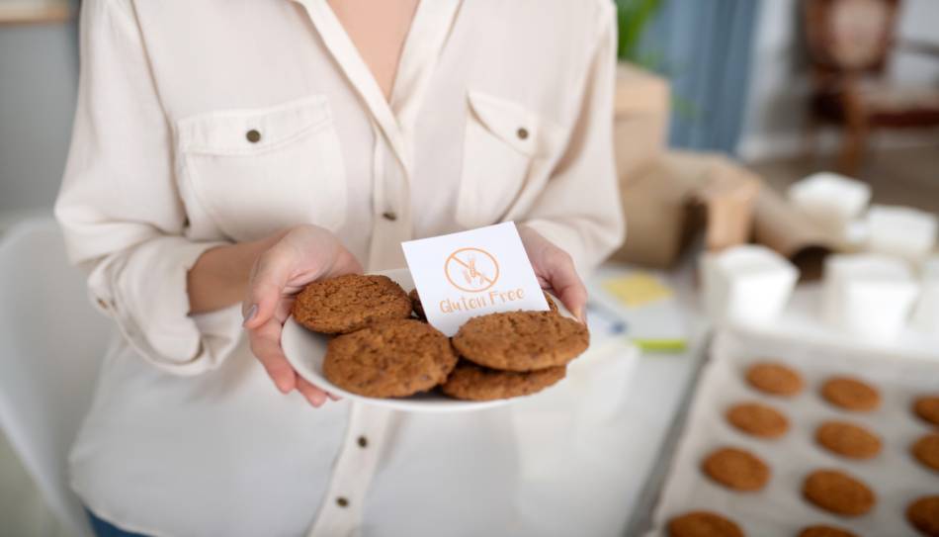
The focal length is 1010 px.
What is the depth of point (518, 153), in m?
0.88
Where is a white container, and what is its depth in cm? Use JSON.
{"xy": [746, 284], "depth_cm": 109.6}
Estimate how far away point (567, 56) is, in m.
0.87
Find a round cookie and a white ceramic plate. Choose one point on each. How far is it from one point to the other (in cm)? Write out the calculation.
Round cookie: pixel (521, 340), depth ≈ 65.5 cm
White ceramic plate: pixel (314, 354), depth ≈ 68.4 cm
Difference across the image ≈ 13.9 cm
Depth difference = 68.4 − 65.5 = 2.9 cm
Total distance = √(difference across the image² + depth difference²) = √(13.9² + 2.9²) = 14.2 cm
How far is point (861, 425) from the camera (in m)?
1.01
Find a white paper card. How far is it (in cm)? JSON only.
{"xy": [472, 275], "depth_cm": 69.0}
